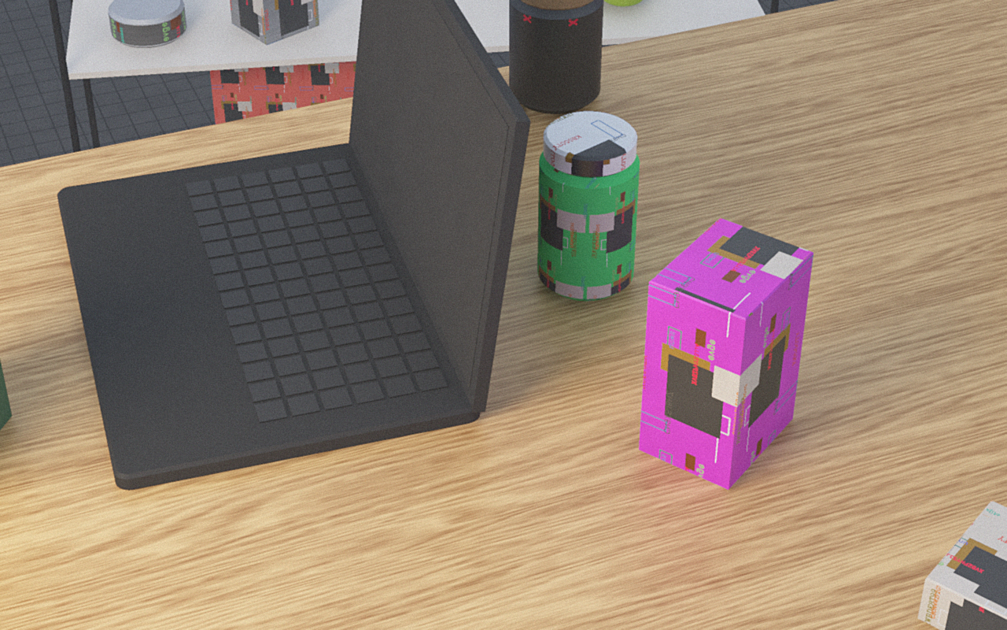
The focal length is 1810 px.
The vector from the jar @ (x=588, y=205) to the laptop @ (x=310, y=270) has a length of 18.6 centimeters.
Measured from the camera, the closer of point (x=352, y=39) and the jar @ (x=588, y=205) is the jar @ (x=588, y=205).
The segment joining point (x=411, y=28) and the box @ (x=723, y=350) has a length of 30.0 centimeters.
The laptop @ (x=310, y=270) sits 114.6 centimeters from the camera.
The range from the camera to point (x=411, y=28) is 110.3 centimeters.
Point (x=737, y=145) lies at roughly 129.4 centimeters from the camera.
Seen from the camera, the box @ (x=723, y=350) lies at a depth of 94.9 centimeters.
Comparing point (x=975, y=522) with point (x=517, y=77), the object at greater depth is point (x=517, y=77).
